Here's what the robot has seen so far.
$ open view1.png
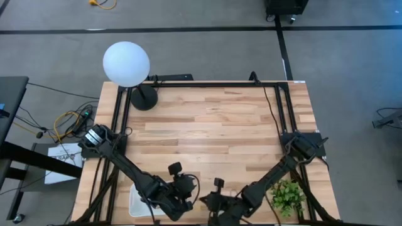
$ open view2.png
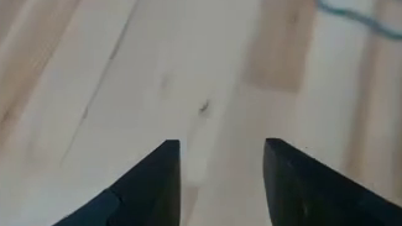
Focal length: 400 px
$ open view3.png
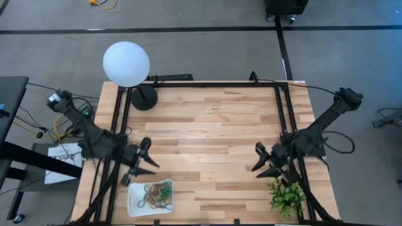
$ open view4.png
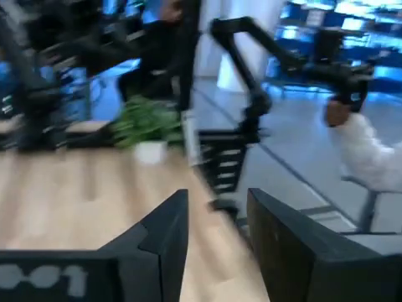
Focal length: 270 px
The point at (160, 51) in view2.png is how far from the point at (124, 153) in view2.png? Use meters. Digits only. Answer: 0.078
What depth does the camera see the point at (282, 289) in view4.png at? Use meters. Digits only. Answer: 0.074
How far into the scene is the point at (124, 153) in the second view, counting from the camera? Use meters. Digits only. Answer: 0.255
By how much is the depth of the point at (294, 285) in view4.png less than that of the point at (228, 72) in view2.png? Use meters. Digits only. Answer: 0.204
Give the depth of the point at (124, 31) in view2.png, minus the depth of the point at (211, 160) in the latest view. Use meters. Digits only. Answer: -0.614
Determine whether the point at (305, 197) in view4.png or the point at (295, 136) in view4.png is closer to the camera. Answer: point at (305, 197) in view4.png
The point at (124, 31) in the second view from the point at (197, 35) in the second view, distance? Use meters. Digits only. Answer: 0.055
